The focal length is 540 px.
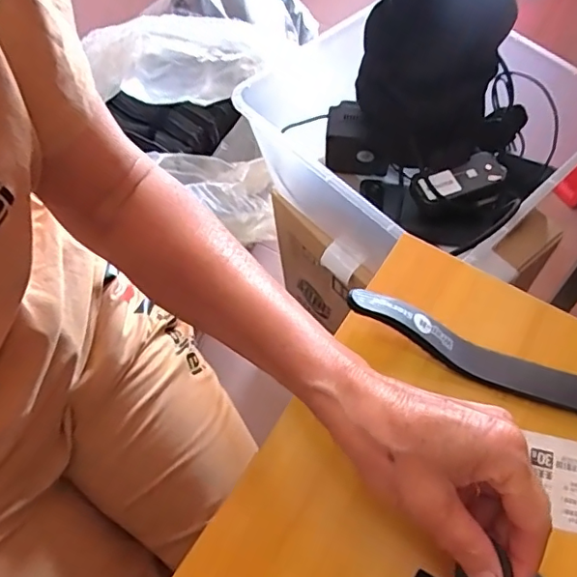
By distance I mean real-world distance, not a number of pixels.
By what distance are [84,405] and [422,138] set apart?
0.431m

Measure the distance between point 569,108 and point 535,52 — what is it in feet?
0.233

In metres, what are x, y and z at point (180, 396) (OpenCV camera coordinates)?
(-0.084, 0.088, 0.454)

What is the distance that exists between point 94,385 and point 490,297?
303 mm

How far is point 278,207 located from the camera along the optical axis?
0.666 metres

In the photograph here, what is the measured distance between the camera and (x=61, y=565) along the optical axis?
432 mm

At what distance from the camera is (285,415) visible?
0.357 meters

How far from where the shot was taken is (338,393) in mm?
250

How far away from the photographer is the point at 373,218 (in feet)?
1.533

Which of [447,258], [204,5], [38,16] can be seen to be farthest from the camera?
[204,5]

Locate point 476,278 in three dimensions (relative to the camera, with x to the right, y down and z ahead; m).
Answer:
(0.130, -0.007, 0.357)

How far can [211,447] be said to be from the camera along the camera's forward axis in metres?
0.446

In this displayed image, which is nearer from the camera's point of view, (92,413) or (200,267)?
(200,267)

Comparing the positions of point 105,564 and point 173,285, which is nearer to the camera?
point 173,285

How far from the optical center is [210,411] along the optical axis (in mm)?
461

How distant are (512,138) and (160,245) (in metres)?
0.483

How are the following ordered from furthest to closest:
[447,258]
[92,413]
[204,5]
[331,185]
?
[204,5]
[331,185]
[92,413]
[447,258]

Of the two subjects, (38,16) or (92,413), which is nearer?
(38,16)

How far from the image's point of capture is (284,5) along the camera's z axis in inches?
34.88

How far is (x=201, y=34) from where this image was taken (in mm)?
717

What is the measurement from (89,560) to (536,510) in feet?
1.182

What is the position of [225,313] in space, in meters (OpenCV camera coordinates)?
(-0.032, 0.014, 0.304)

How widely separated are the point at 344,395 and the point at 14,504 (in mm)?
297
